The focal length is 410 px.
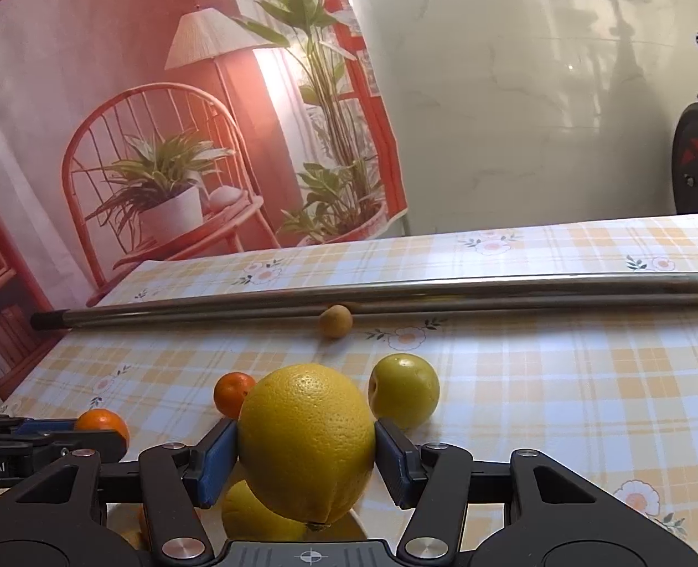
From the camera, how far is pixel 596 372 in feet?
0.806

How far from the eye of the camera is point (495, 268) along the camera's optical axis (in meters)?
0.385

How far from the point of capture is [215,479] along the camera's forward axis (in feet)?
0.305

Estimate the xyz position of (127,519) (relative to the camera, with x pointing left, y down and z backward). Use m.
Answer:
(0.141, 0.149, -0.205)

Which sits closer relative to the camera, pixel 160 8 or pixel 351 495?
pixel 351 495

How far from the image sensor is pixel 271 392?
12.6cm

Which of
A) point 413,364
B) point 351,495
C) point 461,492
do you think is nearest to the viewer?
point 461,492

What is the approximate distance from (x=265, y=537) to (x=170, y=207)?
759 mm

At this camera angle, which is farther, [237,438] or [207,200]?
[207,200]

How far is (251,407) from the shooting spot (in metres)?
0.126

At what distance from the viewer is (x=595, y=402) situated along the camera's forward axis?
0.226 meters

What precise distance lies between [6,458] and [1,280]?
663 mm

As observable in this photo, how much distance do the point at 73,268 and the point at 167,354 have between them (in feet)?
1.473

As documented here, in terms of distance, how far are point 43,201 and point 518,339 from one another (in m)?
0.776

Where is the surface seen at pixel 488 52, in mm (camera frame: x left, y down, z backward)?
(-449, -729, -1102)

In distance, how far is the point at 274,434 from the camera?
0.115 meters

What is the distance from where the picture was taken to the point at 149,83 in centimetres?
69.5
